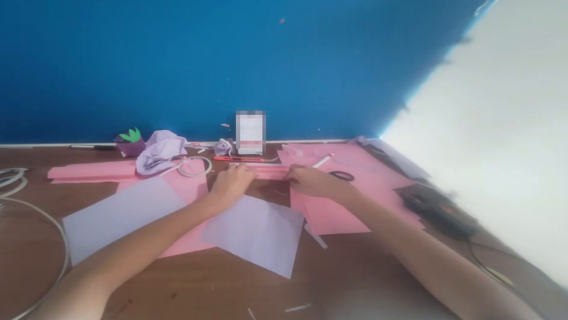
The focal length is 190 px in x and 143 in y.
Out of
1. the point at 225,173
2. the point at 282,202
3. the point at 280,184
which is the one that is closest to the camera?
the point at 225,173

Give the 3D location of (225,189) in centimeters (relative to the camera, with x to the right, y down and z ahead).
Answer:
(-11.8, 8.1, 37.8)

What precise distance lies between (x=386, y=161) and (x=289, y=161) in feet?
0.87

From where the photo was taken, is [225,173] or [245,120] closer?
[225,173]

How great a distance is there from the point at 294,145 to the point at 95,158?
0.63 meters

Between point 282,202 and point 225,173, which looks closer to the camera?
point 225,173

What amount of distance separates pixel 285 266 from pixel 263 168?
0.26 metres

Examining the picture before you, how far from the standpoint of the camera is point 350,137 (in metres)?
0.67

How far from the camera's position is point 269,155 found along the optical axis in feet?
1.88

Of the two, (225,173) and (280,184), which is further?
(280,184)

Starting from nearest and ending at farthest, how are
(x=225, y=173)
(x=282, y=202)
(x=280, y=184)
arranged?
(x=225, y=173) → (x=282, y=202) → (x=280, y=184)

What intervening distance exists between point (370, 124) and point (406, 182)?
23.0 centimetres

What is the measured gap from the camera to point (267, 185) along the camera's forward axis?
48.1 centimetres

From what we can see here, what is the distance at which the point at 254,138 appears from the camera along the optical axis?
51.8 centimetres

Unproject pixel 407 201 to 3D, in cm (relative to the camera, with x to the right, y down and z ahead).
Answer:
(25.3, 11.3, 50.2)

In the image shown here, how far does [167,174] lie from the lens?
449 mm

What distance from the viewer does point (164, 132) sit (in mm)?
485

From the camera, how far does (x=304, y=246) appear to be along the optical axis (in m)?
0.39

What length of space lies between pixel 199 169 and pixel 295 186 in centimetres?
25.6

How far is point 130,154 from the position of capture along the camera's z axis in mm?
470

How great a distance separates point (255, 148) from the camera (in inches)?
20.65

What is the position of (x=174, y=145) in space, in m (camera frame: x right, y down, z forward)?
(-0.297, -0.051, 0.464)

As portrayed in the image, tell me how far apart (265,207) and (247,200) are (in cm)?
4.3
